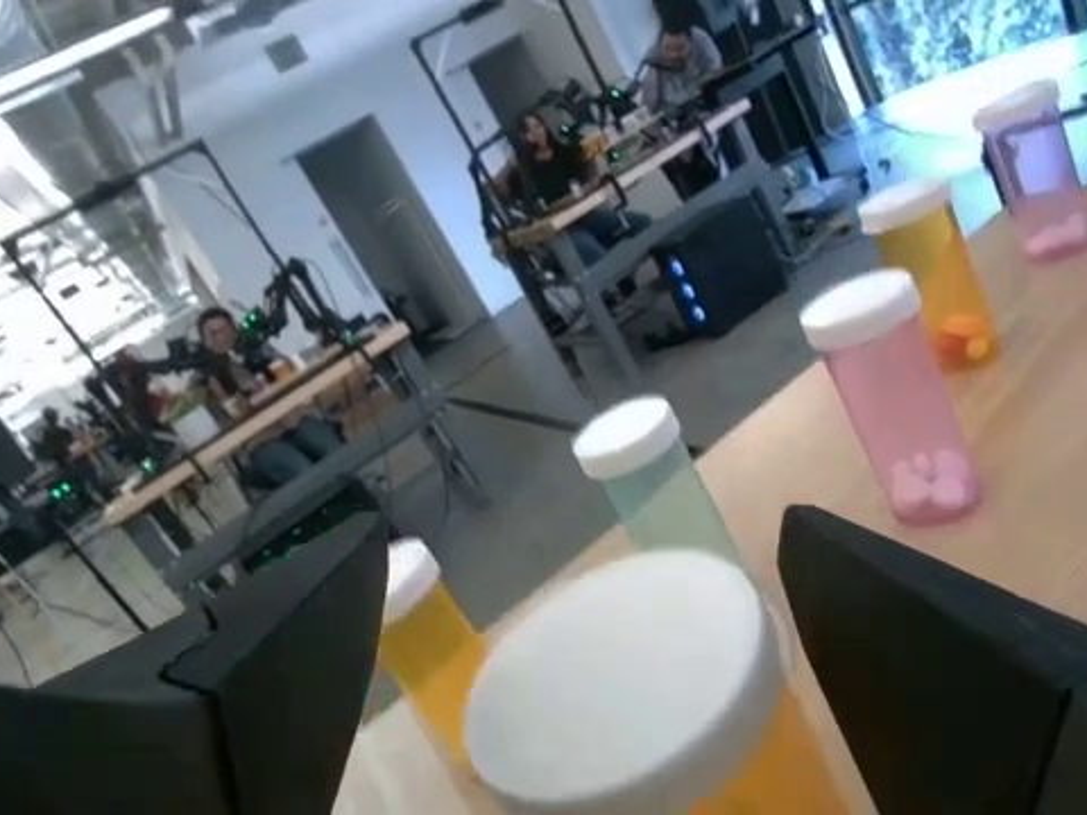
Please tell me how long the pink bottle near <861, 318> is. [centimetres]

6.7 cm

